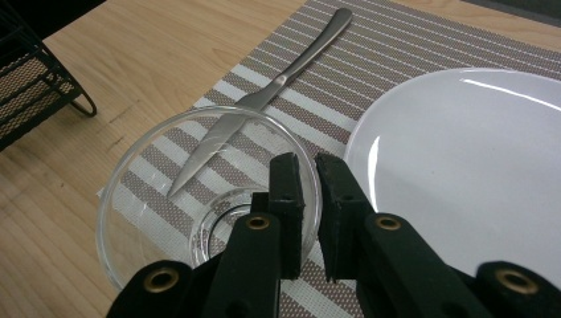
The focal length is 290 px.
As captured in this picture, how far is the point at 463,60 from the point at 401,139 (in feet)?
0.35

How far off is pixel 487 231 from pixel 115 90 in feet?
0.94

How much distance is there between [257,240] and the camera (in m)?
0.07

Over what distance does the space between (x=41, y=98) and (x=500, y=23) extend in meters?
0.38

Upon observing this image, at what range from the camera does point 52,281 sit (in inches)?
6.56

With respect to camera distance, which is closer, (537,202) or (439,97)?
(537,202)

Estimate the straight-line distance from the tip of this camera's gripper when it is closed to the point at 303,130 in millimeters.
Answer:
101

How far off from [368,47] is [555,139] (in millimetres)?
147

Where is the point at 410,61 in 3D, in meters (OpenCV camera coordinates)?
(0.109, -0.080, 0.237)

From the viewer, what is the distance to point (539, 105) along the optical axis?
19.2 centimetres

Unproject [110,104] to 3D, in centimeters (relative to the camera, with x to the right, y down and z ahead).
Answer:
(-14.0, -4.5, 23.6)

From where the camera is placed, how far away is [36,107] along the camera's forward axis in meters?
0.20

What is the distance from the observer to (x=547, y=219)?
163 mm

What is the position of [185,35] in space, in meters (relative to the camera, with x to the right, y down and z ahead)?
(-0.090, -0.119, 0.276)

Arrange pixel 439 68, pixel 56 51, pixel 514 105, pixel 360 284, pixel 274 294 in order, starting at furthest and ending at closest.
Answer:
1. pixel 56 51
2. pixel 439 68
3. pixel 514 105
4. pixel 360 284
5. pixel 274 294

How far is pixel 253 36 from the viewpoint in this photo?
0.878 feet

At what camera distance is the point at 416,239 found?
0.07 meters

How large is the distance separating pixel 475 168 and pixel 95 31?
1.165ft

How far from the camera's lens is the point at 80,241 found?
0.583ft

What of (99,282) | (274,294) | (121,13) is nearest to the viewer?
(274,294)

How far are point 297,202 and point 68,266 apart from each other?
16.8 centimetres

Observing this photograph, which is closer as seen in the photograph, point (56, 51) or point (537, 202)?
point (537, 202)

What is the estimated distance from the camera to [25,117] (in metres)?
0.20

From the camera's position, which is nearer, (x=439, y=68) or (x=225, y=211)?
(x=225, y=211)

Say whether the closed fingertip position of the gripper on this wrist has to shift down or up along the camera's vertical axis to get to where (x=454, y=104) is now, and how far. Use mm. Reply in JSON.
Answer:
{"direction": "up", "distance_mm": 45}

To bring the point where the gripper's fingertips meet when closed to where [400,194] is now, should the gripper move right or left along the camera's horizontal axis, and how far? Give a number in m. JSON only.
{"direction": "right", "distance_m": 0.065}

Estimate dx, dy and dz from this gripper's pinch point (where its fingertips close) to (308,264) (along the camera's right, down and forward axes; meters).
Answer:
(0.008, 0.053, 0.050)
